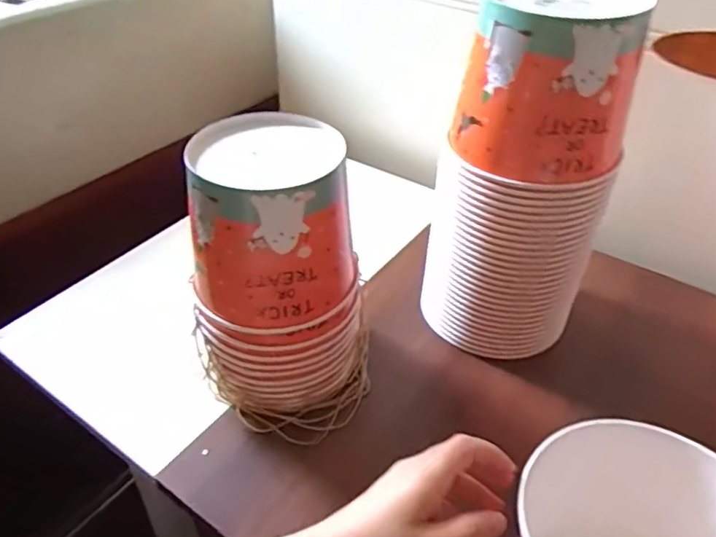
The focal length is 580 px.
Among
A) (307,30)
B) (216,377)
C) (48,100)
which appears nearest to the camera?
(216,377)

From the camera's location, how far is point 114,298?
0.733 metres

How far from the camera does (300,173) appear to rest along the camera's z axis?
0.505 metres

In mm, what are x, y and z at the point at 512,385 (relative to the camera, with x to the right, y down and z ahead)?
(165, 126, 631)

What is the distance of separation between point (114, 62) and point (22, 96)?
0.618 ft

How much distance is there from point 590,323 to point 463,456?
37.2 cm

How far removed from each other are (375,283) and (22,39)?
0.520 meters

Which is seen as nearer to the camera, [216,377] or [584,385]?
[216,377]

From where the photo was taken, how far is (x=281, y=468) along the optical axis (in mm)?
516

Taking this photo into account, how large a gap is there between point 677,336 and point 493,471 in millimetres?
393

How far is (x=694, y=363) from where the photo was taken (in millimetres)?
641

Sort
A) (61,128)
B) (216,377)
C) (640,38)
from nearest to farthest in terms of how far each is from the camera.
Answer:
(640,38), (216,377), (61,128)

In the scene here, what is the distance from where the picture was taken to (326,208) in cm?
46.3

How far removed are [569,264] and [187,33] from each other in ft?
2.654

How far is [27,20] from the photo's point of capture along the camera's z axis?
26.70 inches

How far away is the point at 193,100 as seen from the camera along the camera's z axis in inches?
46.48

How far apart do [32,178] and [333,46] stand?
617mm

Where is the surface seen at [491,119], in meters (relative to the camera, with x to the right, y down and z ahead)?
(0.111, -0.125, 0.495)

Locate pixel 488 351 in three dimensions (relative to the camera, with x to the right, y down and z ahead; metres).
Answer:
(0.140, 0.090, 0.634)

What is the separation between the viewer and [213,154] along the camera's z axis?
486 millimetres

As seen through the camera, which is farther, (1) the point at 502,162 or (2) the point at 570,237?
(2) the point at 570,237

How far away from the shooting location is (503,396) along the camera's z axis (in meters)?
0.623
